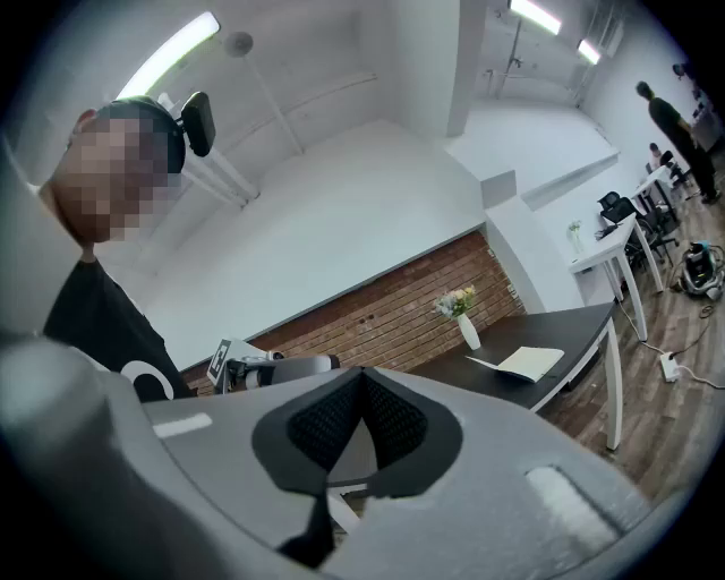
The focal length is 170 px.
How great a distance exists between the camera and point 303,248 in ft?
4.047

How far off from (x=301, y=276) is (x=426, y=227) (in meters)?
0.937

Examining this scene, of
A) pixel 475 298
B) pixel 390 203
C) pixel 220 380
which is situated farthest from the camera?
pixel 390 203

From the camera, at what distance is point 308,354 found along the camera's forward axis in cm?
118.5

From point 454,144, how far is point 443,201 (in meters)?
0.471

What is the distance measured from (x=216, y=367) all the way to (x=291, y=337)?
1164mm

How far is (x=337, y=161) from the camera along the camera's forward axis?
1398 mm

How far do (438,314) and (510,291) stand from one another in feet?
1.893

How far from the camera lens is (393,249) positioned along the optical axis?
43.30 inches

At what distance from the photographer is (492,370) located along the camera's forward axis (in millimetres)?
507

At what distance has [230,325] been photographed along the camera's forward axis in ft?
4.017

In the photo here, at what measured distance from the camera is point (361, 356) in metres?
1.117

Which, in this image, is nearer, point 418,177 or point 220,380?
point 220,380

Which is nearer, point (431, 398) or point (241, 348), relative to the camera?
point (431, 398)

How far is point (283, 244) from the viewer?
128.1 centimetres

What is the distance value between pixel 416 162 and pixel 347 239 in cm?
91.2

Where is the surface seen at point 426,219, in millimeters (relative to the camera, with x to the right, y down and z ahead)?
(441, -458, 1103)

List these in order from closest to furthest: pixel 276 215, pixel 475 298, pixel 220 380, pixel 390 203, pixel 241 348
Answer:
pixel 220 380, pixel 241 348, pixel 475 298, pixel 390 203, pixel 276 215

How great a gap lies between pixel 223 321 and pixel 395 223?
1638mm

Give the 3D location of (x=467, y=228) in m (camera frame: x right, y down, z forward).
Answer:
(0.715, -0.390, 1.035)

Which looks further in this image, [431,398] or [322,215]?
[322,215]

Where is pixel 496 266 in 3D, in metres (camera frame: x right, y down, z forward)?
(0.983, -0.134, 1.066)

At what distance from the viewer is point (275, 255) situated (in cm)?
127.0
